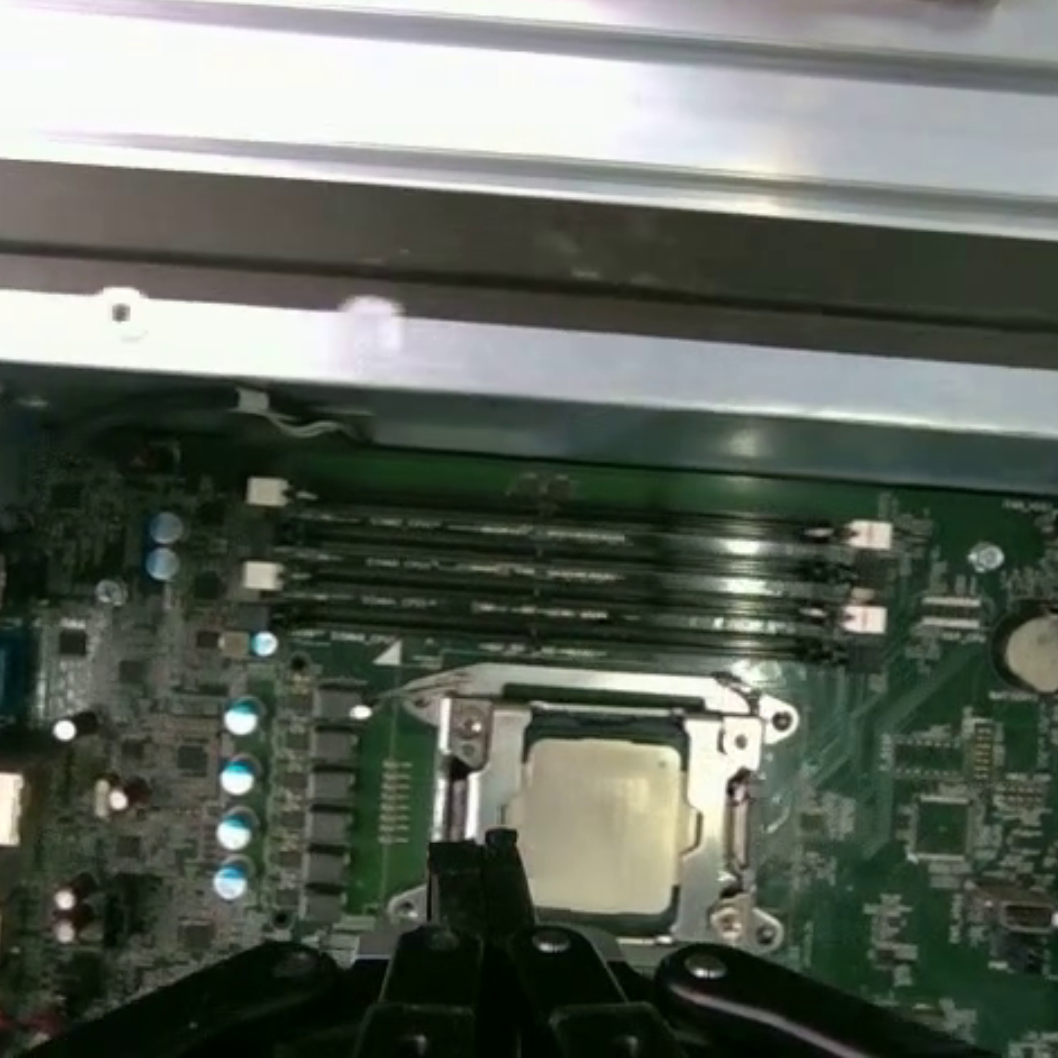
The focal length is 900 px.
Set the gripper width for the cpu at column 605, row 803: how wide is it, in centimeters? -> 4.5
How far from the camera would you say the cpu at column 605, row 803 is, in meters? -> 0.222
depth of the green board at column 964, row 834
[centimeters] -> 23.2
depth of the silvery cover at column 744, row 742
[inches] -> 8.9
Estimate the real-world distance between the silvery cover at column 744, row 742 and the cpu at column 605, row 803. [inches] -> 1.5
